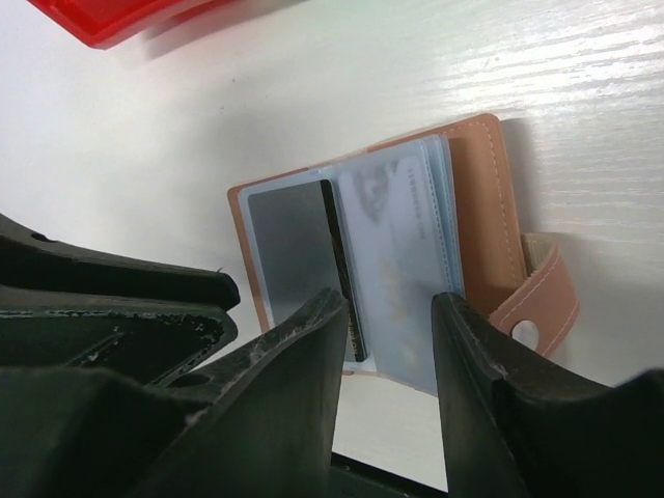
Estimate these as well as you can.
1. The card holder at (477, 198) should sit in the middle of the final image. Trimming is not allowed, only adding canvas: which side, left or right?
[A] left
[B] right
[B]
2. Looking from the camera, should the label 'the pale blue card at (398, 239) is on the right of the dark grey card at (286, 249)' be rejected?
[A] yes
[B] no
[B]
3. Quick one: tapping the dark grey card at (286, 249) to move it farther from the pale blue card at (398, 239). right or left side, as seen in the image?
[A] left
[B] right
[B]
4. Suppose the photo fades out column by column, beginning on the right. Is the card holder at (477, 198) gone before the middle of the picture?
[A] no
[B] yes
[B]
